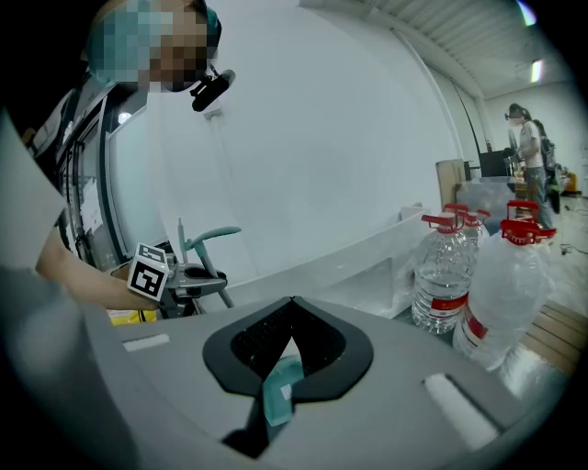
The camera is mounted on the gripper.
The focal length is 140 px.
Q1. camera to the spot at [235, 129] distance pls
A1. 496 mm.

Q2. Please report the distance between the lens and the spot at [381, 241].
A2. 450 mm.

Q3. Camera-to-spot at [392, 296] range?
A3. 529 mm.

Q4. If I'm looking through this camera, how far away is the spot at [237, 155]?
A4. 517 mm.

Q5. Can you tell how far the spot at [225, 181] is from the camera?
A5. 526 mm.

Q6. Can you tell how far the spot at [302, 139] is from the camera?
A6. 542 mm.

